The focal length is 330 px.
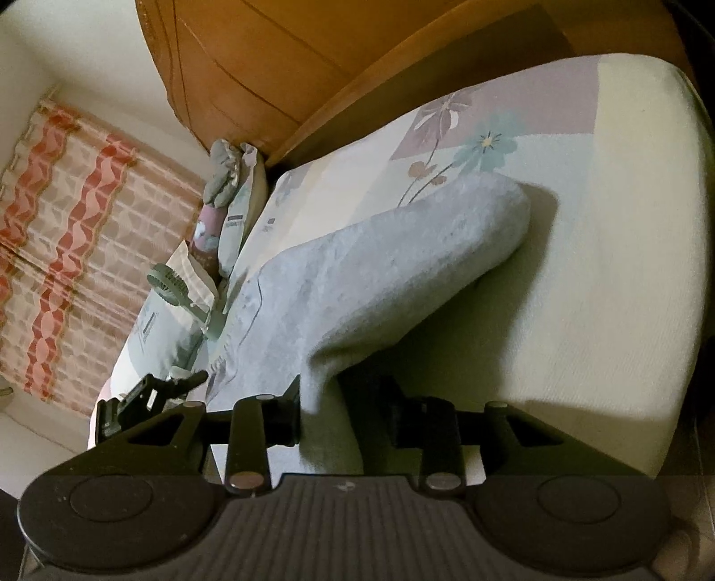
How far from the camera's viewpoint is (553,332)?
0.116 metres

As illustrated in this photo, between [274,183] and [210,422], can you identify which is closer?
[210,422]

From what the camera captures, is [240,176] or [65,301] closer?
[240,176]

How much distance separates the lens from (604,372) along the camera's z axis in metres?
0.091

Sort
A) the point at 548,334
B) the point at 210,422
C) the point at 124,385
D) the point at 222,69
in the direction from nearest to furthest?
the point at 210,422
the point at 548,334
the point at 222,69
the point at 124,385

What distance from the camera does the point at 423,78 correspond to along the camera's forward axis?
261 millimetres

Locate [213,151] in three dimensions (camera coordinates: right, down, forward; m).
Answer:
(-0.461, -0.535, 0.974)

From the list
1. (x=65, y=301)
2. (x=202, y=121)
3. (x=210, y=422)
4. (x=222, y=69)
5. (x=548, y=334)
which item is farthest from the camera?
(x=65, y=301)

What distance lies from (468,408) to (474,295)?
0.188 feet

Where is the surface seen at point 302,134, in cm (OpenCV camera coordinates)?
(-8.8, -32.8, 56.1)

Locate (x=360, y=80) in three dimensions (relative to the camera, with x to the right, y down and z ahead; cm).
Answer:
(1.3, -26.0, 31.4)

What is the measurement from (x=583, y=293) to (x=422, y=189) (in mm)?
158

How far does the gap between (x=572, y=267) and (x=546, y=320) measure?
0.026m

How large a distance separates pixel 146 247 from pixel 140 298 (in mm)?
399

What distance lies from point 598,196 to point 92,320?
2911 millimetres

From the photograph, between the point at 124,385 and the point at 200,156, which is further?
the point at 200,156

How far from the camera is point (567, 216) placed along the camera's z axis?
0.127m

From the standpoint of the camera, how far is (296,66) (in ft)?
1.189

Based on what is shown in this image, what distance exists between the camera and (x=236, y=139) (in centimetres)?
90.0

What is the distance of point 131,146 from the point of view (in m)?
1.889

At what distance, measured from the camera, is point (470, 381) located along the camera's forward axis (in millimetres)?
140

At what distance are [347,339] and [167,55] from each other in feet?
3.370

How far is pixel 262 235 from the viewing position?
724mm
